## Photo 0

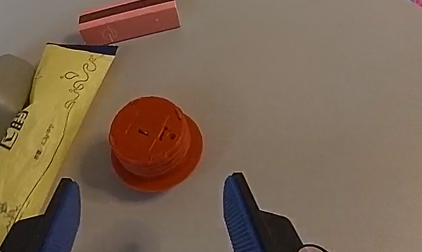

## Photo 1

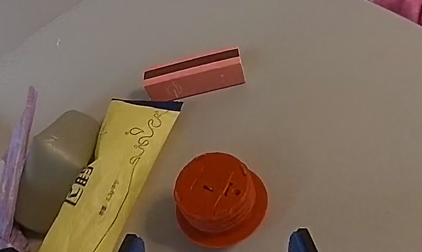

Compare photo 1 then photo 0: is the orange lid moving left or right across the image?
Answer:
Left.
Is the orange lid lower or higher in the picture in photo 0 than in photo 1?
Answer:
Higher.
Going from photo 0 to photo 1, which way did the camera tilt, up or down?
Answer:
Up.
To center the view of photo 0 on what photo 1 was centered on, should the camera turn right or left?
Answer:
Left.
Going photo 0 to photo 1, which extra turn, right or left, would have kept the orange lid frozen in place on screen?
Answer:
Right.
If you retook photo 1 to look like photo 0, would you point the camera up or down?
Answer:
Down.
